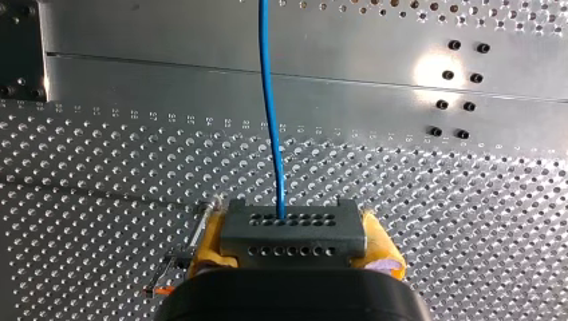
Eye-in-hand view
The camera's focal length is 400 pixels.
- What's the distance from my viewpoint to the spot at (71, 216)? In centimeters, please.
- Approximately 47 centimeters.
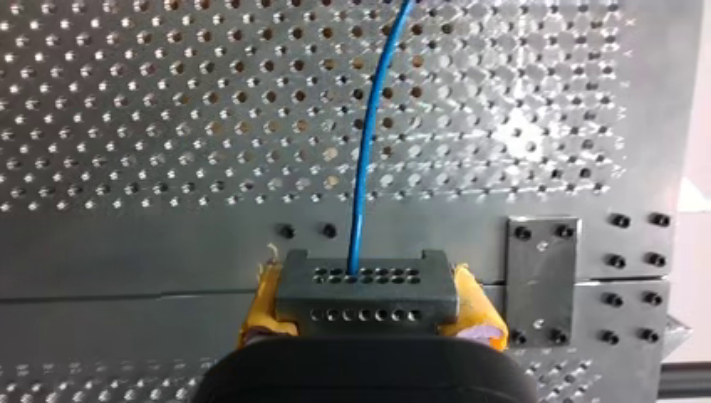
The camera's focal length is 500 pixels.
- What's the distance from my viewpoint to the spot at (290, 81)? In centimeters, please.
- Approximately 34 centimeters.
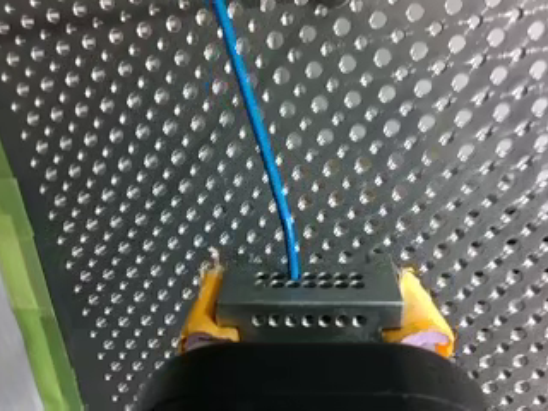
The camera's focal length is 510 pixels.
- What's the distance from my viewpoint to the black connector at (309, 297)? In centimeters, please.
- Approximately 11 centimeters.
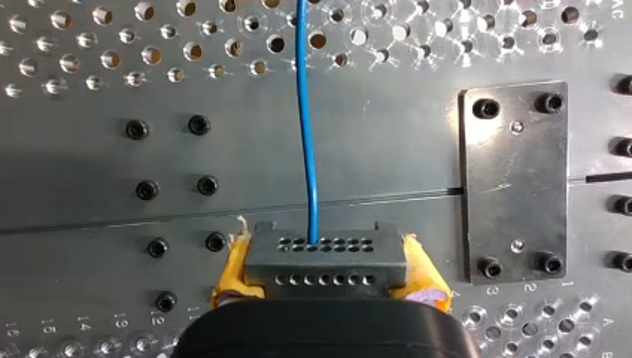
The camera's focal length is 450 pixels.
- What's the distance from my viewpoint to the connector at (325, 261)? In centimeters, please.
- Approximately 11 centimeters.
